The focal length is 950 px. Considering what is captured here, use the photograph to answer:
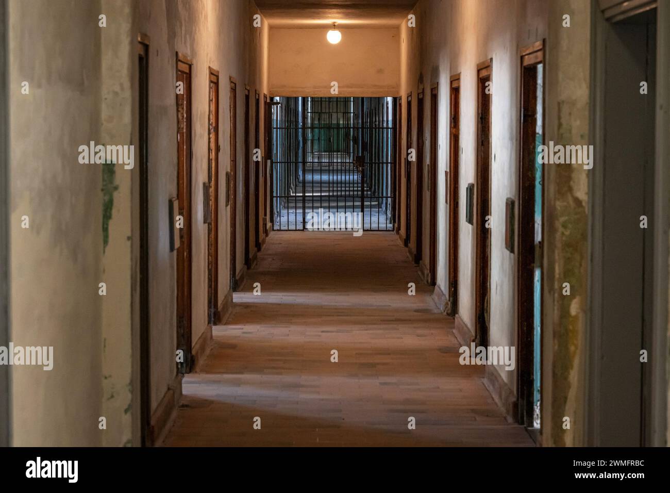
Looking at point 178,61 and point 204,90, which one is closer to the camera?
point 178,61

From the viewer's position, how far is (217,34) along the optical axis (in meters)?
8.41

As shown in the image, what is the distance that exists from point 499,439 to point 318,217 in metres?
13.5

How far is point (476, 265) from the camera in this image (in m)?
7.45

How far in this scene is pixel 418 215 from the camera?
12.3 meters

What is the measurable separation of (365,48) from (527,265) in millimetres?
10942

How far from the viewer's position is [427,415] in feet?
19.6

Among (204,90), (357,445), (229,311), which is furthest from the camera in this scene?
(229,311)

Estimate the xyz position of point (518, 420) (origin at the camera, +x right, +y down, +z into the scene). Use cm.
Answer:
(112, 106, 578)

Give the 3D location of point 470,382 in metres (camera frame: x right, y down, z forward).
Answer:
(0.97, 0.98, 6.81)

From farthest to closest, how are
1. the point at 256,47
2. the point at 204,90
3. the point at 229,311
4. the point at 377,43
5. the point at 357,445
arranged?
the point at 377,43 > the point at 256,47 > the point at 229,311 > the point at 204,90 > the point at 357,445

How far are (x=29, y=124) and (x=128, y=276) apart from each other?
1129 mm

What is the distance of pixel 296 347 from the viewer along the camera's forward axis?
7.89 meters

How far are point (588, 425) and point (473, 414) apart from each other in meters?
2.06

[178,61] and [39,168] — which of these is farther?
[178,61]

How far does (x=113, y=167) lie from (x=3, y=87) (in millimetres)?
1174

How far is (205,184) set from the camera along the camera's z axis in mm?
7609

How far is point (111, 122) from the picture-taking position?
3.95 meters

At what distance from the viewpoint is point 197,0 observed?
7.03 meters

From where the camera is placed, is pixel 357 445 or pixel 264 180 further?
pixel 264 180

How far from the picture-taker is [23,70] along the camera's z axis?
9.60 feet

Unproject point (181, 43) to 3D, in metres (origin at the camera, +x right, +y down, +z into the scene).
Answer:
(-1.03, -1.36, 6.34)

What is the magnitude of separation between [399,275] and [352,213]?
25.2ft
